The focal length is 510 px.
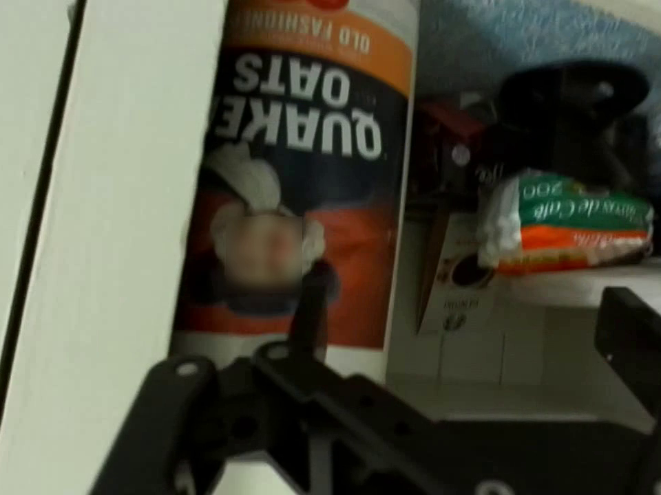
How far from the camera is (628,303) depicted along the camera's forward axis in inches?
5.36

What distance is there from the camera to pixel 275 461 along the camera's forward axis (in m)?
0.113

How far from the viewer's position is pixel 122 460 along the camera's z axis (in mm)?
85

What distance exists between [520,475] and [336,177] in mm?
185

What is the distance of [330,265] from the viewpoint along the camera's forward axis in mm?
241

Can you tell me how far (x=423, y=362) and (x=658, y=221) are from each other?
27.8 centimetres

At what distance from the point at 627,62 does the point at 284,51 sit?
0.853 ft

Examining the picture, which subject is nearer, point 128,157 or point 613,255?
point 128,157

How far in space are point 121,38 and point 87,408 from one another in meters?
0.134

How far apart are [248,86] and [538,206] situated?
0.692 ft

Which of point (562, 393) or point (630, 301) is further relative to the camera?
point (562, 393)

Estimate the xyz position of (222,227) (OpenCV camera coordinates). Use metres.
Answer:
(-0.049, -0.009, 0.235)

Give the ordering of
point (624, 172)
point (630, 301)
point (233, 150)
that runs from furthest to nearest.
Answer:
1. point (624, 172)
2. point (233, 150)
3. point (630, 301)

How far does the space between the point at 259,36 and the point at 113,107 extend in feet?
0.283

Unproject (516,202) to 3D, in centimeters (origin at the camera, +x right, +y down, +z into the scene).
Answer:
(13.1, -3.2, 34.6)

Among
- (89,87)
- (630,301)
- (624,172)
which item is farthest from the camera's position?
(624,172)

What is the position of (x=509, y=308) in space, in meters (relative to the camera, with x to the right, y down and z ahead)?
(0.210, 0.072, 0.580)

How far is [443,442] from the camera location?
0.077 meters

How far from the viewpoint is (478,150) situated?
42.6cm

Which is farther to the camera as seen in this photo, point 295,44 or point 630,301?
point 295,44

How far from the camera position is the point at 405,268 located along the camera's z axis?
0.547 m

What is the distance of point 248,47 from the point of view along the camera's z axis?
9.61 inches

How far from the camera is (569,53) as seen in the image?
13.70 inches
